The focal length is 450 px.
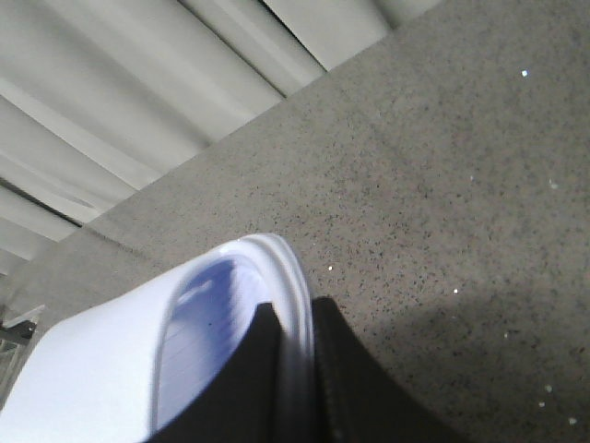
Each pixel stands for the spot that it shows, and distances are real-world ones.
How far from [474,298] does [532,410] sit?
0.071 meters

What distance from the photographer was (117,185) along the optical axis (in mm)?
833

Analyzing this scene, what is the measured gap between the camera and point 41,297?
0.907 meters

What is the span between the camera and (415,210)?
0.357 metres

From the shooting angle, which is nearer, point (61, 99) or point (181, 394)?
point (181, 394)

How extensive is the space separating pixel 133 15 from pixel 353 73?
285mm

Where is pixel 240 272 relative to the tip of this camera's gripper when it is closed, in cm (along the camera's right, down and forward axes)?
(-2.1, -1.1, 3.8)

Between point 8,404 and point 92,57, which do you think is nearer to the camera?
point 8,404

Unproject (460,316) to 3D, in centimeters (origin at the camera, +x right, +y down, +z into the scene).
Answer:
(10.2, 6.5, 28.5)

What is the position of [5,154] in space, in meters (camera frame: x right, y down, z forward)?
(-0.504, -0.099, 0.785)

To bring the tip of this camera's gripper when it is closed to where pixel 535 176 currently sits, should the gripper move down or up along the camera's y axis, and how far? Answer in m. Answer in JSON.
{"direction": "up", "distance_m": 0.055}

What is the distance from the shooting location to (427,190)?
0.360 m

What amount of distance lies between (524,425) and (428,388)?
0.187 feet

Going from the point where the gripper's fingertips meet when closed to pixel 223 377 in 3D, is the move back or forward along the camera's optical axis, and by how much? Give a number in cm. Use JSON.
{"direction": "back", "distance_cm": 3.7}

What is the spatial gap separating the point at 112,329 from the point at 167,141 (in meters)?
0.618

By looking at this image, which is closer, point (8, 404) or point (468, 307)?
point (8, 404)

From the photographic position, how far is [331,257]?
0.394 meters

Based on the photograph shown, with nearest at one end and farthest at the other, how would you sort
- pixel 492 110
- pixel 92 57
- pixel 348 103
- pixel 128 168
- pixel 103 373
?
pixel 103 373, pixel 492 110, pixel 348 103, pixel 92 57, pixel 128 168

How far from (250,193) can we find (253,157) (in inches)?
2.67

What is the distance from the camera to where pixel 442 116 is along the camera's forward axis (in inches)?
15.52

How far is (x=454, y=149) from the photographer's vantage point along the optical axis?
1.195 ft

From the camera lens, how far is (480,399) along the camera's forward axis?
0.827 feet

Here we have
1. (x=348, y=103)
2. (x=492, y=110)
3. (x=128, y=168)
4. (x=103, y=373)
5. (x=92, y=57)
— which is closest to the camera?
(x=103, y=373)

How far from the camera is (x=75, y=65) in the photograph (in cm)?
64.5

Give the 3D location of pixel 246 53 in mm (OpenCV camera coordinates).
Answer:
(-69, -209, 600)

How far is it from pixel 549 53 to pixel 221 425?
15.07 inches

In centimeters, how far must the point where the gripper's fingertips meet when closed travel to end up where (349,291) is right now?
24.6
